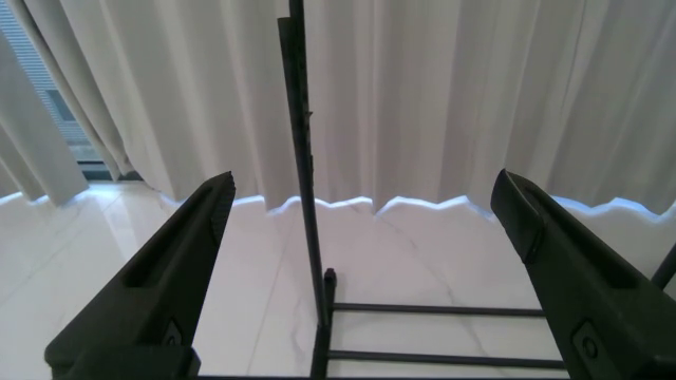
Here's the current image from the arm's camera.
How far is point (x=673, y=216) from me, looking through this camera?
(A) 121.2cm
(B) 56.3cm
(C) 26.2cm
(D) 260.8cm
A
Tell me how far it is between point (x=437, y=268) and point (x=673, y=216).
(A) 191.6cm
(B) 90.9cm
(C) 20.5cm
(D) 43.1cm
B
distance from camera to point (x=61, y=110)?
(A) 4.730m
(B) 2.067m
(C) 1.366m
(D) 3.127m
C
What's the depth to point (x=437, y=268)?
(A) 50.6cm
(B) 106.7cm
B
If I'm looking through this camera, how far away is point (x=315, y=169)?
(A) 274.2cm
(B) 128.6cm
B
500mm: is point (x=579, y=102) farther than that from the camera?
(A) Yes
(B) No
A
